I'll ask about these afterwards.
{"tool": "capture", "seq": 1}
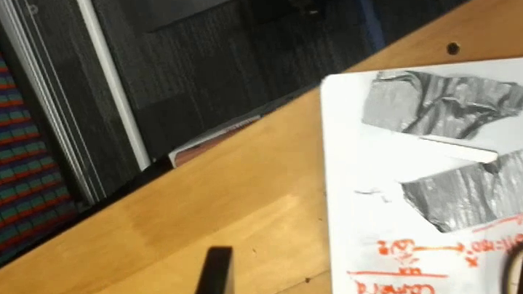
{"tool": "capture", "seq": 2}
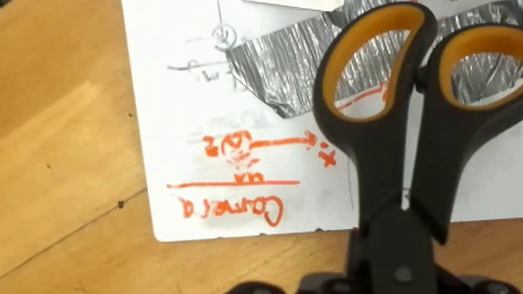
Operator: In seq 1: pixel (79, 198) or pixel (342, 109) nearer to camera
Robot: Pixel (342, 109).
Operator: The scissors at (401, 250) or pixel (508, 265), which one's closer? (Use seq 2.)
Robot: The scissors at (401, 250).
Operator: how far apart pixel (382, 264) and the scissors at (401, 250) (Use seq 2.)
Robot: 0.7 centimeters.
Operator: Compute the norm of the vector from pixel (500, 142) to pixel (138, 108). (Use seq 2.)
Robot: 21.2 centimeters.
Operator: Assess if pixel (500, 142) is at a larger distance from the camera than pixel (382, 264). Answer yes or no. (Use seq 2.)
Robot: Yes.
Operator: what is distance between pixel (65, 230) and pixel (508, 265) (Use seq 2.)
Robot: 27.9 centimeters.
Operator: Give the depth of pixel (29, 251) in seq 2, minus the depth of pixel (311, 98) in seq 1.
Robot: -7.4 centimeters.
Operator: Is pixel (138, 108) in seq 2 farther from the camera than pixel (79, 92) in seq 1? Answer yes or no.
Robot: No.
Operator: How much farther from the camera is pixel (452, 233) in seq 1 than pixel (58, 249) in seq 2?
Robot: 6.2 centimeters.
